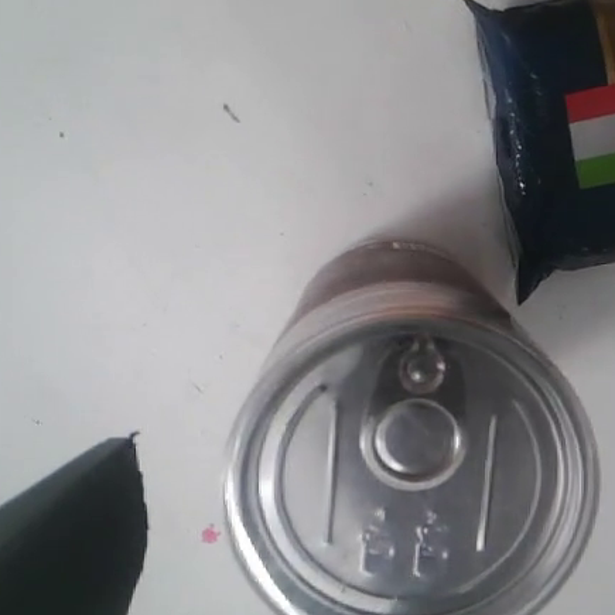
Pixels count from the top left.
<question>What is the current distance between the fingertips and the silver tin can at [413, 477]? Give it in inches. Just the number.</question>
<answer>0.8</answer>
